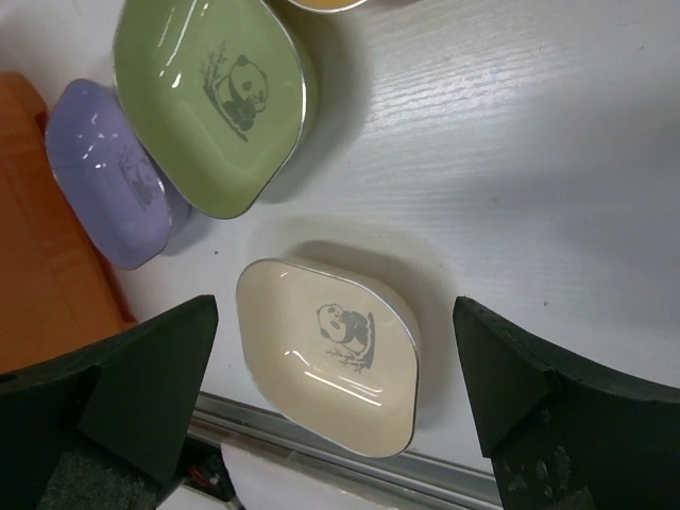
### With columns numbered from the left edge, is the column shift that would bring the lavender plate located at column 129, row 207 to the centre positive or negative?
positive

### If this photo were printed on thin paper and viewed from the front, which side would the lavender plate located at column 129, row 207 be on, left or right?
left

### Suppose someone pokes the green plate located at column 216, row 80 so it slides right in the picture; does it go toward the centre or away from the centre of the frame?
toward the centre

